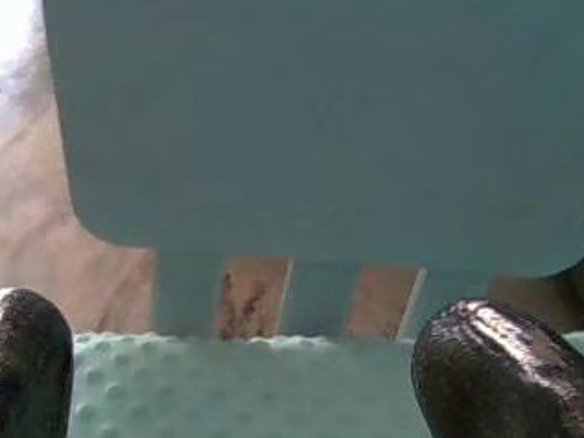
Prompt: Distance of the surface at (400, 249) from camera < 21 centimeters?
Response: no

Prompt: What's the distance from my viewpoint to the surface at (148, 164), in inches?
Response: 17.5 inches

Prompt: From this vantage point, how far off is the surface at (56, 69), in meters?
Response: 0.405 meters

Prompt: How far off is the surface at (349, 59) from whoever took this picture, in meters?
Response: 0.429 meters

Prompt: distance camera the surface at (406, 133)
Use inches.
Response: 18.1 inches

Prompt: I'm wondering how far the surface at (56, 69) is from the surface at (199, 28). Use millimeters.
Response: 82 millimeters

